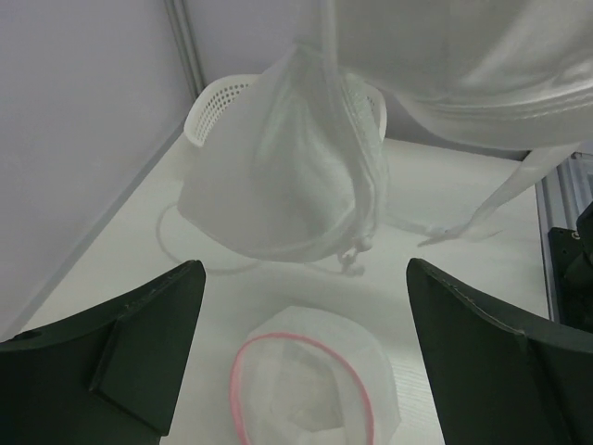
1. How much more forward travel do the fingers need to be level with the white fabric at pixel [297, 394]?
0.042m
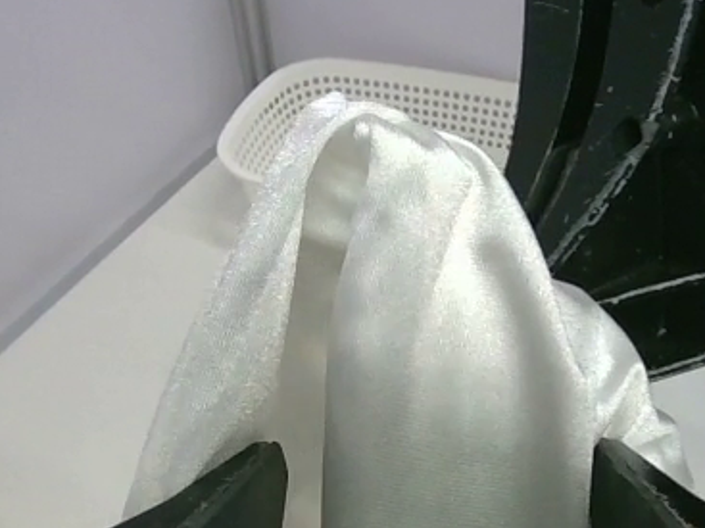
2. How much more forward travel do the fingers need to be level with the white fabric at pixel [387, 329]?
0.009m
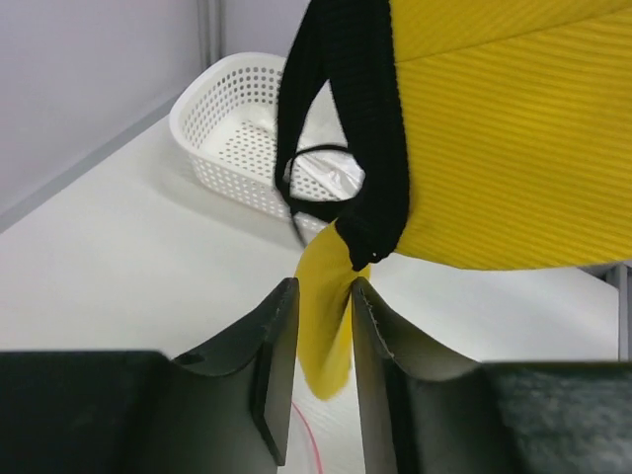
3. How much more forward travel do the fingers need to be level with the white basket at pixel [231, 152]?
0.363m
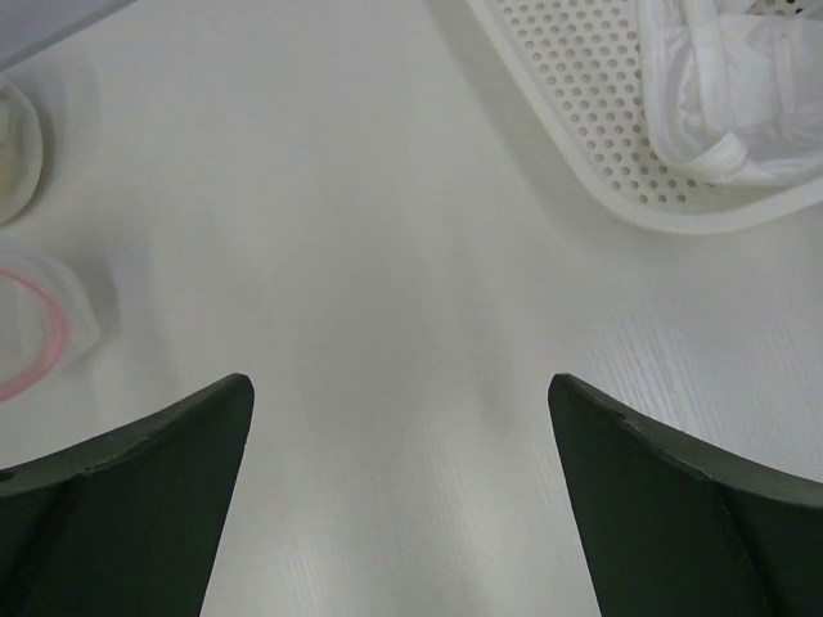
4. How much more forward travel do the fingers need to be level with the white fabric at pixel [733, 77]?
0.249m
